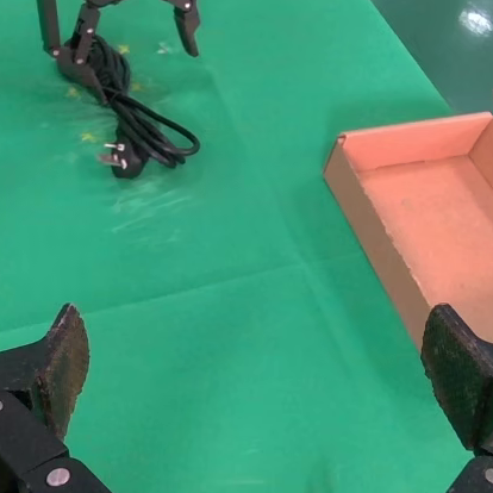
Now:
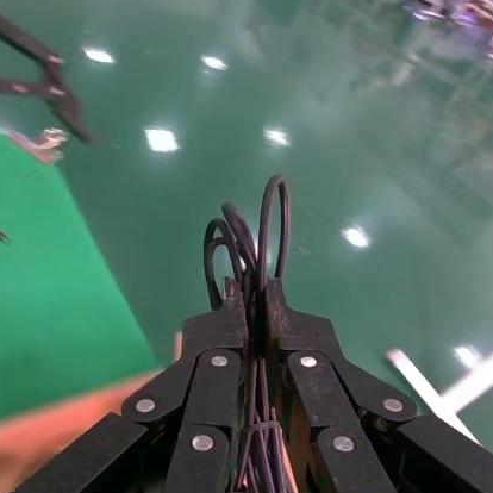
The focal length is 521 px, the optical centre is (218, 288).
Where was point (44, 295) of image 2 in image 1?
[356, 68]
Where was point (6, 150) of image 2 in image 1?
out of view
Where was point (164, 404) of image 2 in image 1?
on the gripper
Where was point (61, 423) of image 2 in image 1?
[398, 149]
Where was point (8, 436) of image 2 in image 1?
[364, 147]
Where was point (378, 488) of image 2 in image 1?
on the gripper
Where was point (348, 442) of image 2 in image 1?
on the gripper
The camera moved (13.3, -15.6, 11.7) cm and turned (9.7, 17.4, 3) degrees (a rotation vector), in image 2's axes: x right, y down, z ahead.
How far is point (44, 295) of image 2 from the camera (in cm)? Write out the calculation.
In image 1: (356, 68)
Lens distortion: small
Without the rotation = (356, 68) rotated by (-9.7, -17.4, -3) degrees = (183, 169)
Disparity in x = 183 - 44 = 139 px
Pixels from centre = 183 - 218 = -35 px
Depth = (focal length · move right - pixels from centre · move ahead) / disparity = (521 · 13.3 - (-35) · 11.7) / 139 = (6929.3 - (-409.5)) / 139 = 7338.8 / 139 = 52.8 cm
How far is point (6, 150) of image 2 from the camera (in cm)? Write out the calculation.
In image 1: out of view, so can't triangulate
Estimated depth ≈ 65.3 cm
